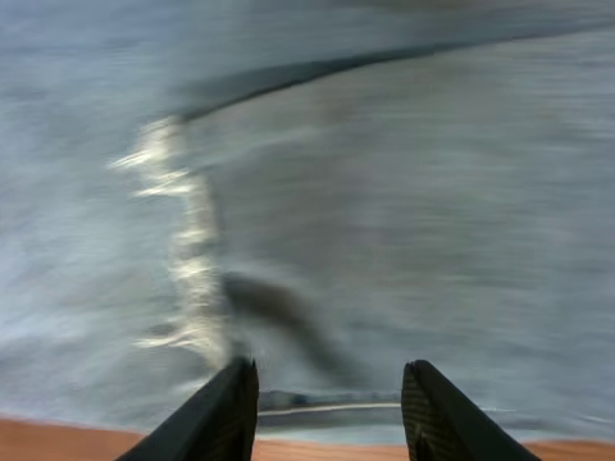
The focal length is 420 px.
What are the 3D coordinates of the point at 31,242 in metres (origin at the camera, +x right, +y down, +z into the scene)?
(-0.138, 0.006, 0.214)

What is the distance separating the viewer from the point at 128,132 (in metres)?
0.176

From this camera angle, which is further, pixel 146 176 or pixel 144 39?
pixel 146 176

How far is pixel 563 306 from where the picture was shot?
18.2cm

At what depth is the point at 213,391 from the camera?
0.076 m

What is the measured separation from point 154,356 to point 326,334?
4.01 inches

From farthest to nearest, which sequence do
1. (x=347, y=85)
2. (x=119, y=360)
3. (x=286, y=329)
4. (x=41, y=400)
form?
(x=41, y=400)
(x=119, y=360)
(x=286, y=329)
(x=347, y=85)

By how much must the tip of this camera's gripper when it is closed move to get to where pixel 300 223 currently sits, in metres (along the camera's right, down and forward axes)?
(-0.007, -0.038, 0.089)

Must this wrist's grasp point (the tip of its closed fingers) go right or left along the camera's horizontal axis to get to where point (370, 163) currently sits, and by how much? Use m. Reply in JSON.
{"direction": "right", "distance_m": 0.021}

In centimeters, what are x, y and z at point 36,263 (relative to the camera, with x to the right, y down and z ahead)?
(-14.0, 1.7, 22.0)

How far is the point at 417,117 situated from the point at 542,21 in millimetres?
50

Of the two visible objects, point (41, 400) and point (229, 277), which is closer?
point (229, 277)

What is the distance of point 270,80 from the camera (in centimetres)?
15.7

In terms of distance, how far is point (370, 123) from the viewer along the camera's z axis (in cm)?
15.8

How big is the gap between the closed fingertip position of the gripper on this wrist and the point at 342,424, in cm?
16.7

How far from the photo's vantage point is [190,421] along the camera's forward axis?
0.212 ft

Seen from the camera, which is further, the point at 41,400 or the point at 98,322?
the point at 41,400

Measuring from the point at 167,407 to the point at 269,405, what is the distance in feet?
0.218

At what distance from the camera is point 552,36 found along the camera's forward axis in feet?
0.440

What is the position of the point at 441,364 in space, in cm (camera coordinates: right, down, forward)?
(6.9, 6.8, 20.9)

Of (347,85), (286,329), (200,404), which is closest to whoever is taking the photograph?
(200,404)

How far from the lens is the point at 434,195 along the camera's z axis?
0.168 metres

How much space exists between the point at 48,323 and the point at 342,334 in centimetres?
16.7

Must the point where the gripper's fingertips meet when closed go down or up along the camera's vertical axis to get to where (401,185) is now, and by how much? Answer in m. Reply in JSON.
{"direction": "up", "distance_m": 0.053}

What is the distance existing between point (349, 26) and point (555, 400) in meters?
0.207

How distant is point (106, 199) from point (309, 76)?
110 millimetres

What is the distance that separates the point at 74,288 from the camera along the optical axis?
0.224 meters
